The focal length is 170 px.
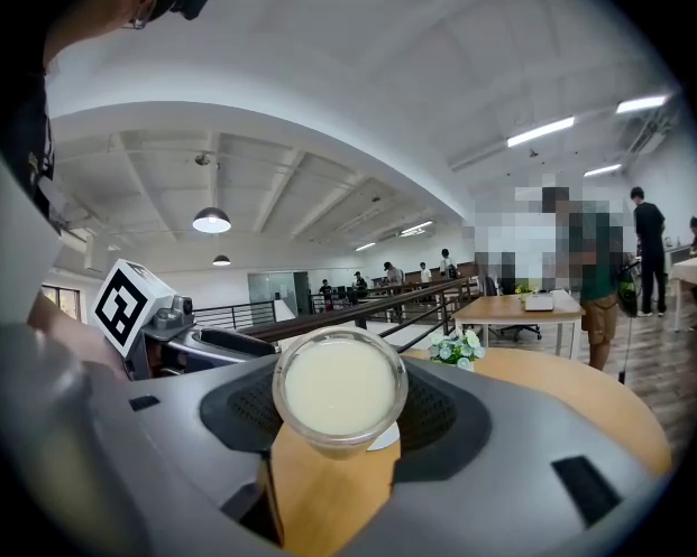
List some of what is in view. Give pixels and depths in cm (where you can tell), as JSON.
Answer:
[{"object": "cup", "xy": [339, 390], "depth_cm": 6.8}, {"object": "white dish", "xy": [387, 439]}]

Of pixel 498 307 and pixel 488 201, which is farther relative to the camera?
pixel 488 201

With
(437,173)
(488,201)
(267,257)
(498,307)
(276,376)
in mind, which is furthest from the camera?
(267,257)

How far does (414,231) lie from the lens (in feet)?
18.434

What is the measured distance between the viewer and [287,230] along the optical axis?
6.143m

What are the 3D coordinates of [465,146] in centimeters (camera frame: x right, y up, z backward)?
(235.0, 263.4, -249.7)

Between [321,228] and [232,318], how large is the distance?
15.011ft

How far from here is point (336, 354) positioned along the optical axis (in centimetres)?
7.9

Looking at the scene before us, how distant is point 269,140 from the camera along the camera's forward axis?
0.905 metres

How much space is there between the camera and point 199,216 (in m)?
1.617

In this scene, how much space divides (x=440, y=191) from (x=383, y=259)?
15.810 ft

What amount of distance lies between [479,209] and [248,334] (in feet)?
21.821

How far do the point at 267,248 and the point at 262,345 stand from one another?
6.700 metres

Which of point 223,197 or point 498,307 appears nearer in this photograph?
point 498,307

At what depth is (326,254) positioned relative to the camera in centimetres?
716.2

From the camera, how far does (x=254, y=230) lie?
5563 millimetres

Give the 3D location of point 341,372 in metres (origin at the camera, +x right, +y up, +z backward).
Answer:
(-0.003, -0.044, -0.074)

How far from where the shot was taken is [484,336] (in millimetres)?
1781
